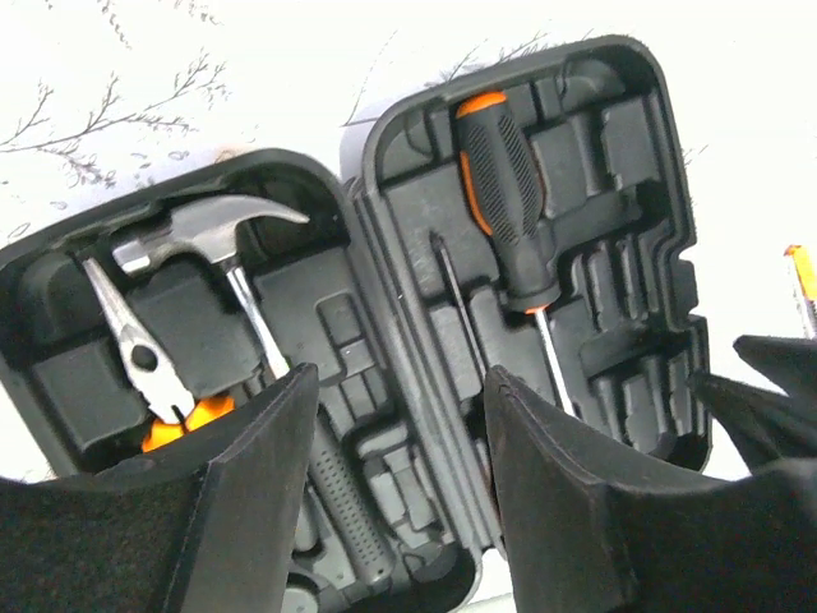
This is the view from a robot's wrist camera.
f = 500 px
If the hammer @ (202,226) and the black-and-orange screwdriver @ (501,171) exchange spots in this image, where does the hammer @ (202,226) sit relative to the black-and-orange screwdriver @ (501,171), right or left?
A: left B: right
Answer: B
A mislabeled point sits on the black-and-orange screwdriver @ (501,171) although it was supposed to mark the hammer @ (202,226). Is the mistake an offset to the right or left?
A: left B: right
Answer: B
